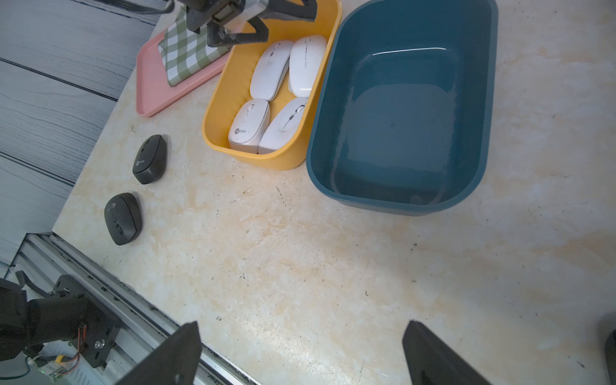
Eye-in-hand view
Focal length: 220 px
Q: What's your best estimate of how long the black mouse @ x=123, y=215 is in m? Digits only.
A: 0.082
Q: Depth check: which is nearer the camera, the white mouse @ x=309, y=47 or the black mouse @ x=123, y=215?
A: white mouse
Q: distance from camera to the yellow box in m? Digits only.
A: 0.334
